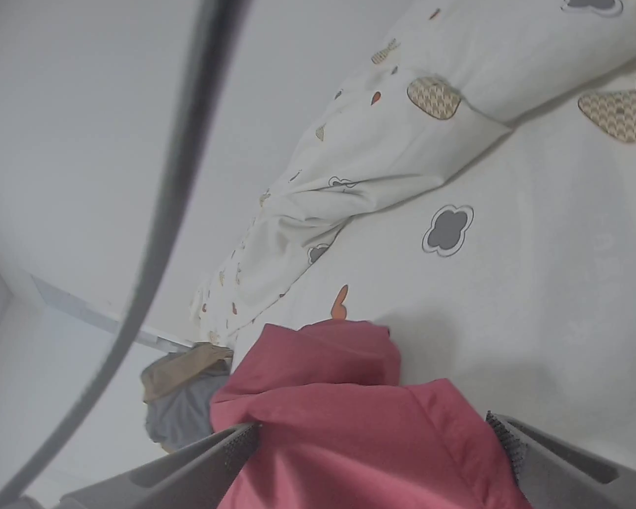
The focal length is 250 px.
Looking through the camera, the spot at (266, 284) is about 522 millimetres away.
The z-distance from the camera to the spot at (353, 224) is 330 millimetres.
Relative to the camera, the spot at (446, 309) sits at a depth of 143 millimetres.
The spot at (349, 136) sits 278 millimetres from the camera.
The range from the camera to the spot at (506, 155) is 149 millimetres.
